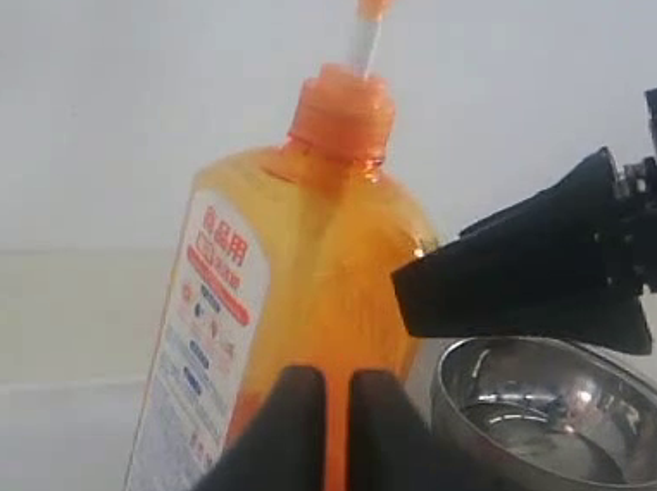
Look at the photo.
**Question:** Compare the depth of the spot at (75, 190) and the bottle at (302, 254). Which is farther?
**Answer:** the spot at (75, 190)

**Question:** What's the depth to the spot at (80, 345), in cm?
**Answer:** around 56.1 centimetres

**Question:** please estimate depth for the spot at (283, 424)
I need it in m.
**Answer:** around 0.097 metres

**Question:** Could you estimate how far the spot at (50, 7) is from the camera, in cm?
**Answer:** around 57.3 centimetres

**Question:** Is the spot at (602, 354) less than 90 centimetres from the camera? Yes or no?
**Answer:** yes

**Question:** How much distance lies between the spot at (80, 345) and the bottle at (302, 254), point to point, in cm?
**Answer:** around 32.7 centimetres

